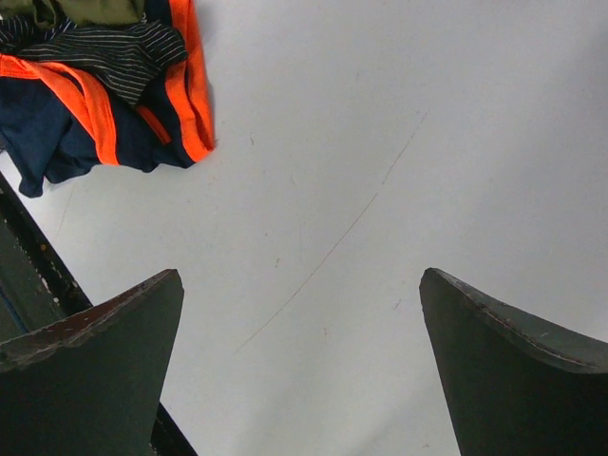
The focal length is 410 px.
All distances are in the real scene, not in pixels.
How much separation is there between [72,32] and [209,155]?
175 mm

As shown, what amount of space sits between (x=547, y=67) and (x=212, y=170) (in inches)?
11.08

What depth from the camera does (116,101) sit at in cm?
36.0

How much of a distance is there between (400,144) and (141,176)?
0.257 m

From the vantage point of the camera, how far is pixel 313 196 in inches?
13.62

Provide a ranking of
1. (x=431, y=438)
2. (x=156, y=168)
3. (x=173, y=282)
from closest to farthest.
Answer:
(x=173, y=282), (x=431, y=438), (x=156, y=168)

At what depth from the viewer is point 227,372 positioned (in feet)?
1.209

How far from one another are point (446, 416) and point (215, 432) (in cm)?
20.6

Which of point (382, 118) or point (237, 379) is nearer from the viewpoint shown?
point (382, 118)

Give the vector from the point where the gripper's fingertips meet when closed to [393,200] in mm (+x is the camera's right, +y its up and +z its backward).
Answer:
(71, 39, -172)

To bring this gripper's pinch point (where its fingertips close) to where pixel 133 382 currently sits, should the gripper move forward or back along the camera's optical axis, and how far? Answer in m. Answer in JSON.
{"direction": "back", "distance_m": 0.044}

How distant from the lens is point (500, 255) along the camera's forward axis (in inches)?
11.55

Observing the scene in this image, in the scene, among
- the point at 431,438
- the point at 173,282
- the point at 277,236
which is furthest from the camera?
the point at 277,236

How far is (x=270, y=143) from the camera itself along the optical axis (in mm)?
363

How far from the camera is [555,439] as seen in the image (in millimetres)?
71

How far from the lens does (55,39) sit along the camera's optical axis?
0.384 meters

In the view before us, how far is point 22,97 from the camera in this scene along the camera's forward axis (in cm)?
35.7

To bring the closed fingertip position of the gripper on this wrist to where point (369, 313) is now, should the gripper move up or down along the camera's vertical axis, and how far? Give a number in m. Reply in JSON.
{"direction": "down", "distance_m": 0.051}

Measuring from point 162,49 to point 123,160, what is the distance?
10.6 centimetres

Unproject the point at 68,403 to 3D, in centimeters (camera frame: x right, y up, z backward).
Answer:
(-4.5, -3.3, -7.7)

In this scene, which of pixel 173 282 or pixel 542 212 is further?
pixel 542 212

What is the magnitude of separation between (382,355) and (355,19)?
10.83 inches

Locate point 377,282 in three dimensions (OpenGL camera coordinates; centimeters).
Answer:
(5.8, -4.3, -32.4)

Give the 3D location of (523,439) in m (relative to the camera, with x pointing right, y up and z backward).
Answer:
(0.044, -0.042, -0.081)

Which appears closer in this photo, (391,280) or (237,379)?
(391,280)

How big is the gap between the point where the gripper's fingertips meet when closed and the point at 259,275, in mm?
216

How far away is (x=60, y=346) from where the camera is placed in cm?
7.7
